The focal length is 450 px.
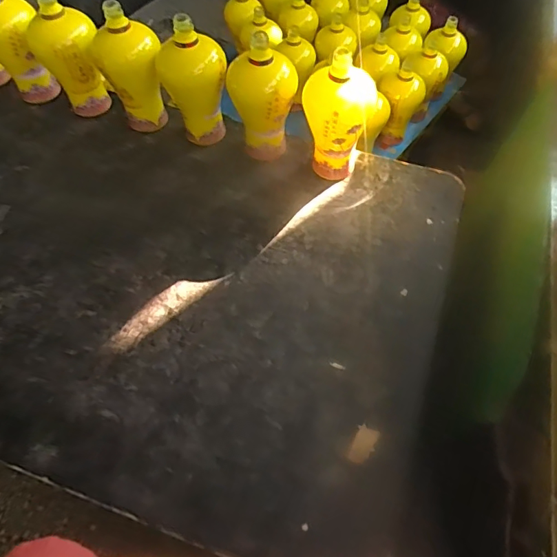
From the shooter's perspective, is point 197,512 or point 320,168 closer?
point 197,512

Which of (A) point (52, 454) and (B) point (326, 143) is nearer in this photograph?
(A) point (52, 454)

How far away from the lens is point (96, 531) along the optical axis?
1.046 metres

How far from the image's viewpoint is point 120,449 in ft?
1.840

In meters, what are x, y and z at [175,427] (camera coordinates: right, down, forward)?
(-0.124, 0.180, 0.569)

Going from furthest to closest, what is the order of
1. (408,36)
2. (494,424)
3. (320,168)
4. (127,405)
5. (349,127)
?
(408,36), (320,168), (349,127), (127,405), (494,424)

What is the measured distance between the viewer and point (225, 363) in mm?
613

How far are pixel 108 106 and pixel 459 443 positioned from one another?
0.870 m

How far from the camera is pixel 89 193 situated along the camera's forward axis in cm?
80.6

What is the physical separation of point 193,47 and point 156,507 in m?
0.635

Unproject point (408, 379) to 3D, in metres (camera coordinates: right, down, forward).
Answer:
(0.170, 0.131, 0.585)

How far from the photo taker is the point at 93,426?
57.6 cm

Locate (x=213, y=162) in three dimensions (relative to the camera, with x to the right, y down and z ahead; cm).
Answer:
(-12.1, -21.8, 84.3)

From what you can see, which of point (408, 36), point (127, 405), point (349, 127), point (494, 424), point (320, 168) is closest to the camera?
point (494, 424)

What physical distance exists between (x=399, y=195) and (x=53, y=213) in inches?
23.53

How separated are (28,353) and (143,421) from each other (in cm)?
19.6

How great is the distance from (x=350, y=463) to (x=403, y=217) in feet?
1.281

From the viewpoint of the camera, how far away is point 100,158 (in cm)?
84.3

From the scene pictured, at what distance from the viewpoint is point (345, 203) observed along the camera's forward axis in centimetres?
75.1

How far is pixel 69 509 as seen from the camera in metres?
1.083

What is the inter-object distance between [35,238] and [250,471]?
20.13 inches

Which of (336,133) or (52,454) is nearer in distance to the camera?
(52,454)

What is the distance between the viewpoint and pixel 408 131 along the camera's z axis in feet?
3.948
